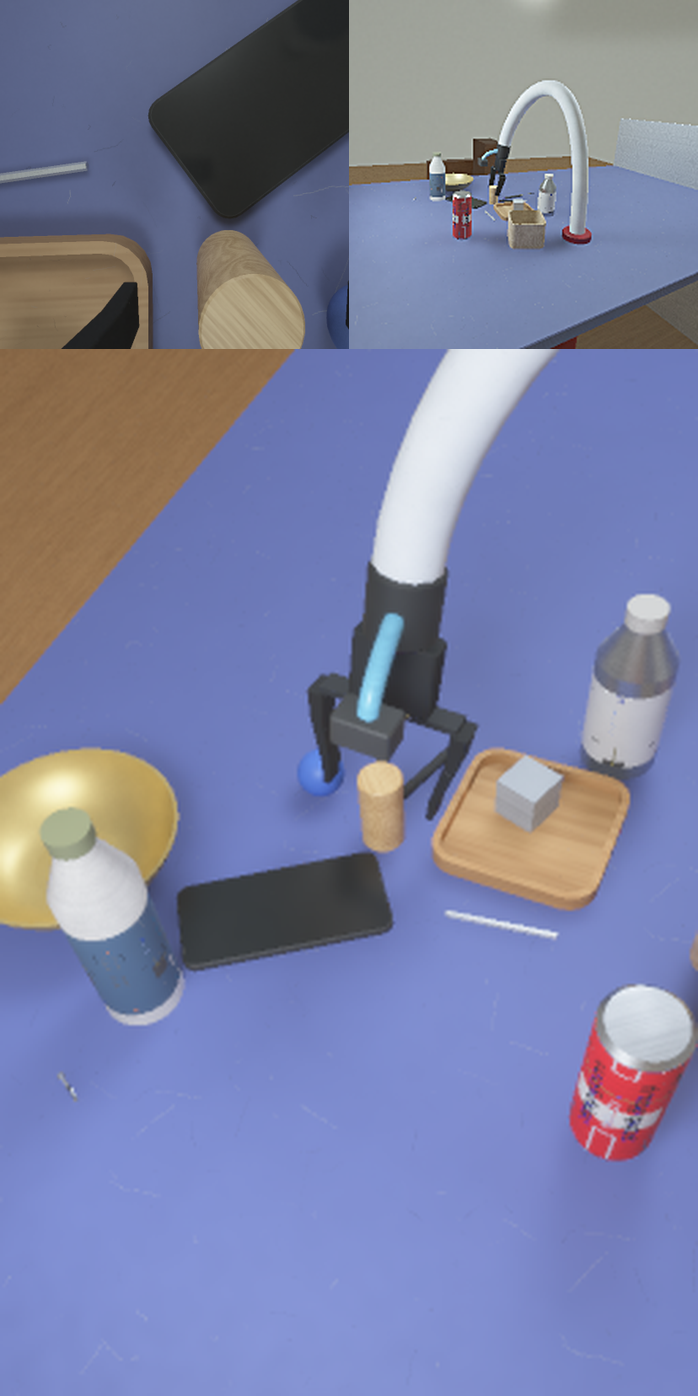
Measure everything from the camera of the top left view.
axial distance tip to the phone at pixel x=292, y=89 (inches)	2.3
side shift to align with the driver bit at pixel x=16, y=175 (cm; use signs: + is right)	-11.4
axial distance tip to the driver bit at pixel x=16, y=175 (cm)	4.4
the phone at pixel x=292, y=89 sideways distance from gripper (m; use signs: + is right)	+0.032
